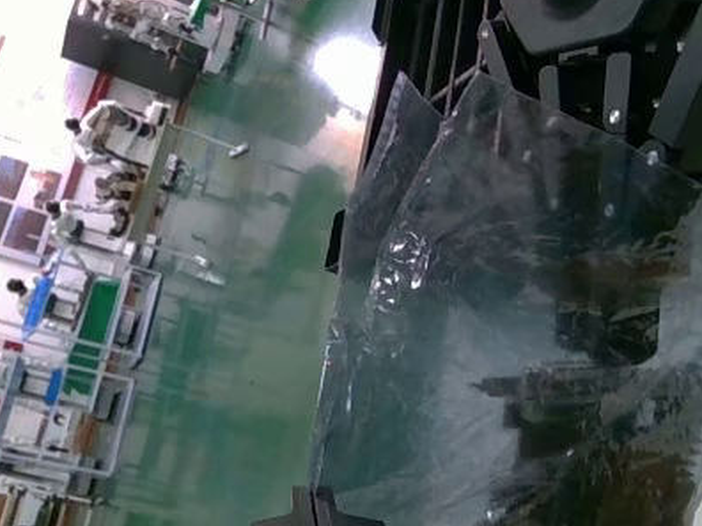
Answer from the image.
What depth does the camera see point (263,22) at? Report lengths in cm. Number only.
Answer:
573
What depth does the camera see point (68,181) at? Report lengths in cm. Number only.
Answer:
701
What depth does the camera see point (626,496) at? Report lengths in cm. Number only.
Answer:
18
